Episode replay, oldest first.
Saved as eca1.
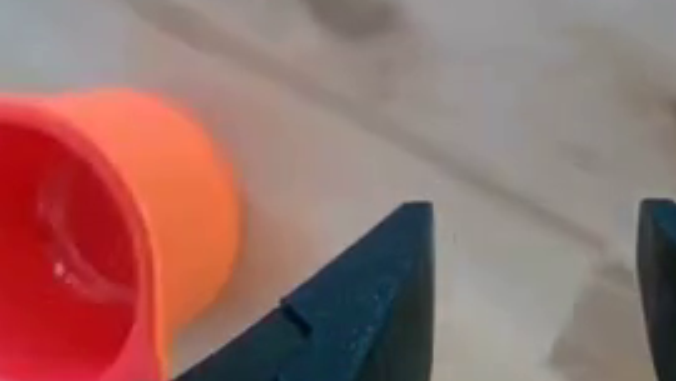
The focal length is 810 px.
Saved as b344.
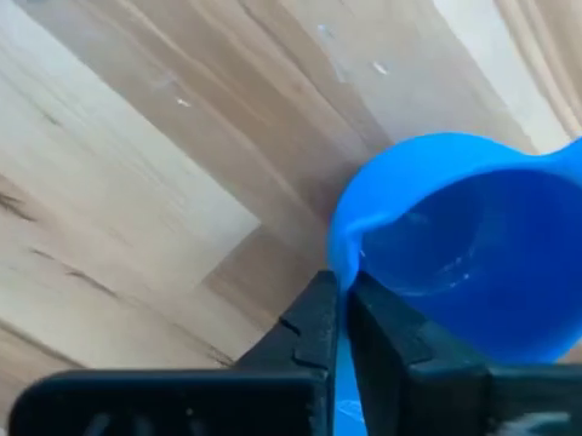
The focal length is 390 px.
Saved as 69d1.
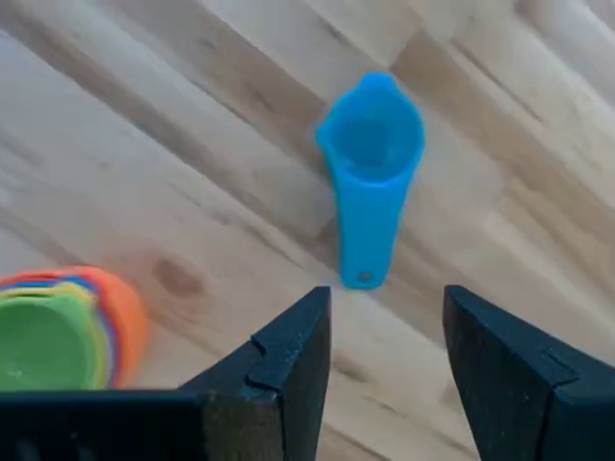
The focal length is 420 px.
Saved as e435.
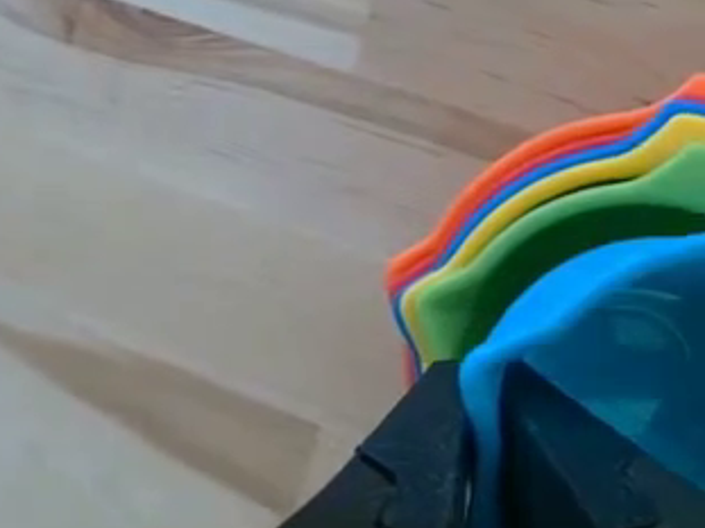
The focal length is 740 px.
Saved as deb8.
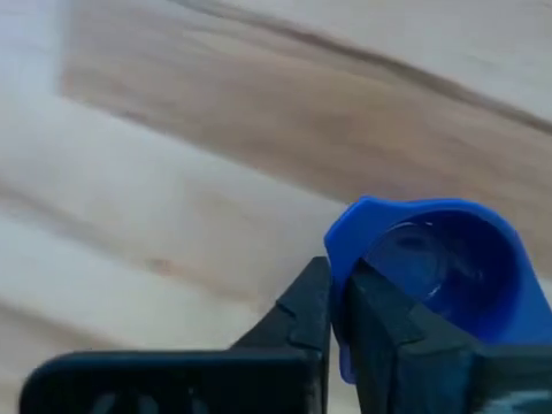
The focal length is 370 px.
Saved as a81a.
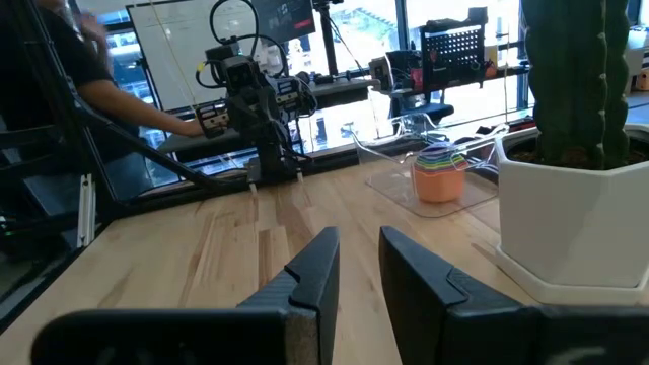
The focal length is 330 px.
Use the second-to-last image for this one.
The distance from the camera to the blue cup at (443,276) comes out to 11.7 cm.
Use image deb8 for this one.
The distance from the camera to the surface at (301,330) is 6.3 cm.
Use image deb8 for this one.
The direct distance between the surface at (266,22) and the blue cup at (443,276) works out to 9.4 cm.
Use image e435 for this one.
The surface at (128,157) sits 21.2 cm from the camera.
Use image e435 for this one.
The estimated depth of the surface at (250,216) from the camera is 20.4 cm.
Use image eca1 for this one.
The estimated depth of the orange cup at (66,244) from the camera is 28.2 cm.
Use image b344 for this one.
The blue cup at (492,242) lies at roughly 13.9 cm from the camera.
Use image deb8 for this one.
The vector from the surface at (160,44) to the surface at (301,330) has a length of 9.1 cm.
